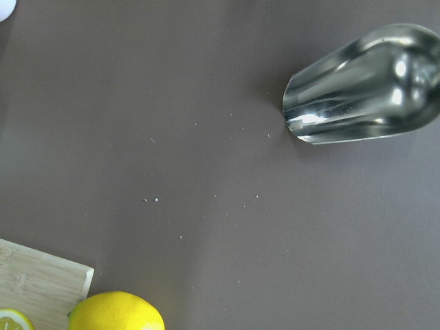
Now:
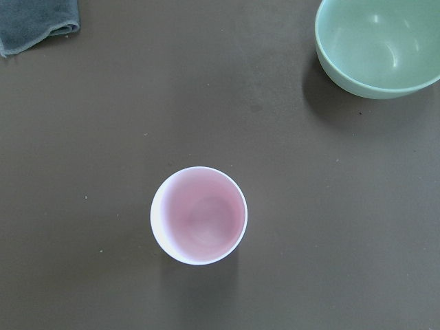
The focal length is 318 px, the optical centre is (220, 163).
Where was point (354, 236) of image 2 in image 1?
[116, 49]
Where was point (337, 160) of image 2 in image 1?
out of view
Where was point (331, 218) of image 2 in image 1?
[102, 29]
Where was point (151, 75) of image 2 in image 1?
out of view
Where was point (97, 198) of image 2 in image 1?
out of view
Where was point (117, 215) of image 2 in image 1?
out of view
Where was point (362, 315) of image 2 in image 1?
[100, 115]
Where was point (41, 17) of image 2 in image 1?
out of view
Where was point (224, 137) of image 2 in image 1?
out of view
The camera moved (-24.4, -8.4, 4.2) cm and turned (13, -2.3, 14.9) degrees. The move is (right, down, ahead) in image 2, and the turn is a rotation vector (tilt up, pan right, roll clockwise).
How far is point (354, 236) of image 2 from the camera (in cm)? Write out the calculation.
Match in image 1: (116, 49)
Lens distortion: small
Without the rotation = (116, 49) rotated by (-13, 2.3, -14.9) degrees = (119, 152)
Disparity in x = 119 - 354 = -235 px
Pixels from centre = 119 - 220 = -101 px
Depth = (focal length · move right - pixels from centre · move ahead) / disparity = (318 · (-24.4) - (-101) · 4.2) / (-235) = (-7759.2 - (-424.2)) / (-235) = -7335 / (-235) = 31.2 cm
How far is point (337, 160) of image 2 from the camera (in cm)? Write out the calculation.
Match in image 1: out of view, so can't triangulate
Depth ≈ 33.2 cm
